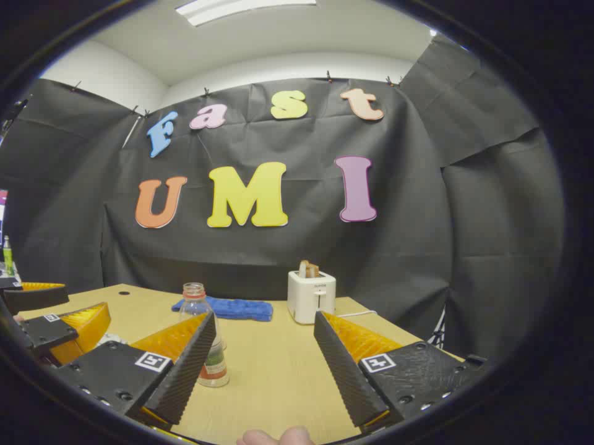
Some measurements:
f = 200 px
What's the distance to the point at (x=377, y=207) from the camera position?
(1) 0.524 metres
(2) 0.770 metres
=> 2
What's the distance to the point at (x=142, y=211) from the camera position?
(1) 0.507 metres
(2) 0.180 metres
(3) 0.302 metres
(4) 0.852 metres
=> 4
What's the distance to the point at (x=383, y=190) from the camera position?
(1) 0.778 metres
(2) 0.499 metres
(3) 0.320 metres
=> 1
What's the distance to the point at (x=223, y=152) from the camera position?
(1) 0.506 metres
(2) 0.901 metres
=> 2
